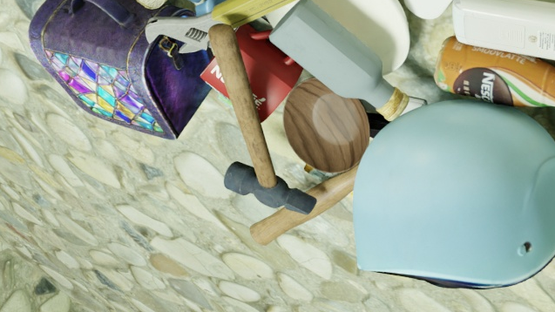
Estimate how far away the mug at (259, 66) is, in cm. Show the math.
Edges: (270, 30), (219, 92)
Real size ≈ 9.9 cm
Size in pixels = √((270 - 219)² + (92 - 30)²) = 80 px
Focal length ≈ 800 px
Depth = focal length × real size / size in pixels = 800 × 9.9 / 80 = 99.0 cm
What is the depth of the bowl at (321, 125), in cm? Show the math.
Edges: (321, 82), (321, 172)
Real size ≈ 10.9 cm
Size in pixels = 172 - 82 = 90 px
Depth = focal length × real size / size in pixels = 800 × 10.9 / 90 = 96.9 cm
